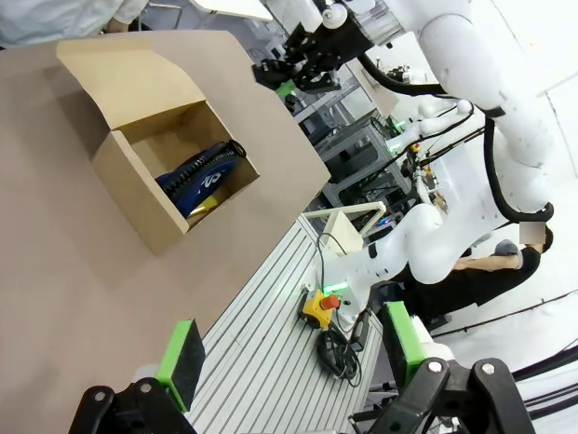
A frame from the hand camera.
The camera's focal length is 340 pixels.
The distance from the camera to the box seen at 127,175 is 16.9 inches.
The distance from the camera to the spot at pixel 79,10 is 19.2 inches.
Measured from the camera, the spot at pixel 348,324 is 39.6 inches away.
In camera coordinates, the spot at pixel 196,112 has a depth of 24.0 inches.
